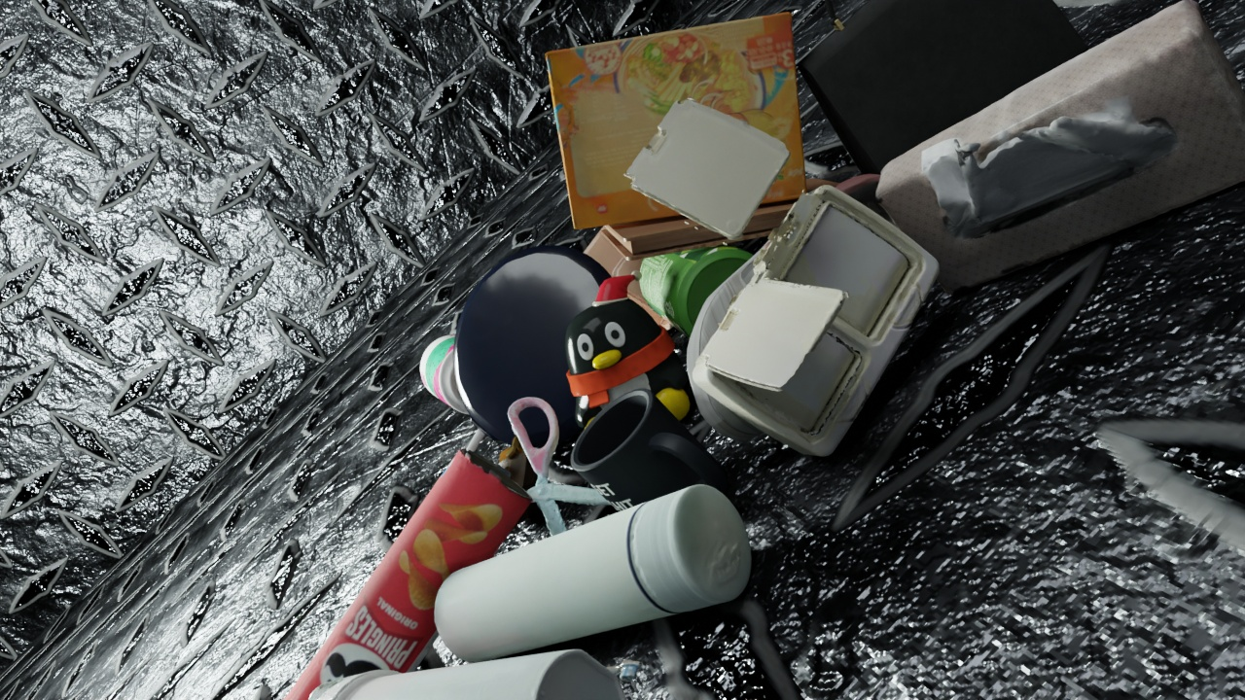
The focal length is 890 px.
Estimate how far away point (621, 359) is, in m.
0.679
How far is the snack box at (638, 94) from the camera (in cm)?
74.3
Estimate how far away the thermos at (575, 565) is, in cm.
55.7
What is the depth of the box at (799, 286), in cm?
49.2
